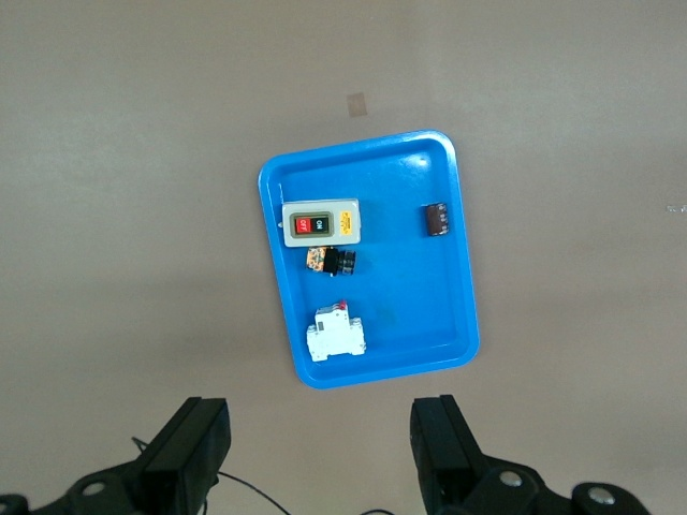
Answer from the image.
Would you say the blue tray is wider than 19 inches? Reply YES or NO.
=> NO
